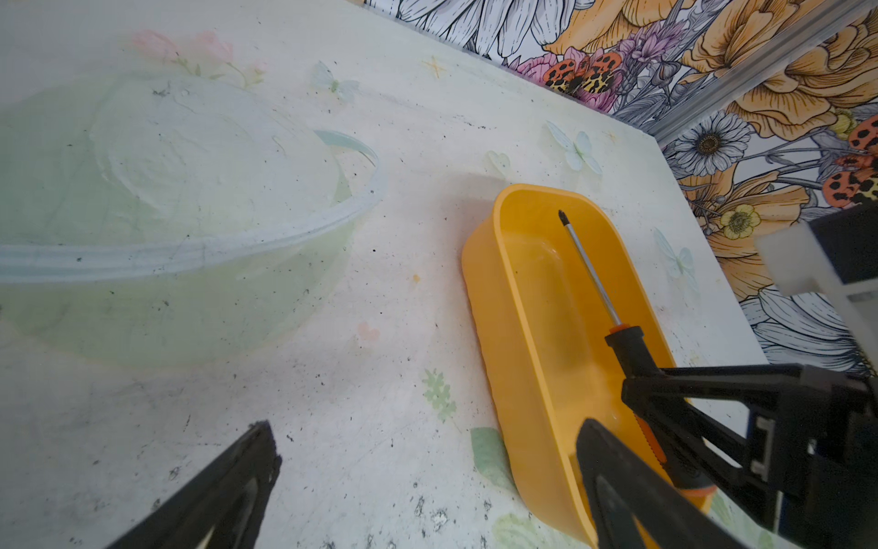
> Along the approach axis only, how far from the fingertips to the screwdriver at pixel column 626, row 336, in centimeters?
11.3 centimeters
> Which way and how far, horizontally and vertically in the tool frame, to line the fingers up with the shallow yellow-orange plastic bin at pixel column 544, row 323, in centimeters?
right 10.7 centimeters / down 8.8 centimeters
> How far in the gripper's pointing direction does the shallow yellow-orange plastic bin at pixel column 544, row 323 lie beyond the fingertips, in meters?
0.175 meters
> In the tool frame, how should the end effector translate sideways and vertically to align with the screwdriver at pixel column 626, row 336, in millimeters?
right 141 millimeters / down 53 millimeters
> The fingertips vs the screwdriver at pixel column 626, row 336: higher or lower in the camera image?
lower
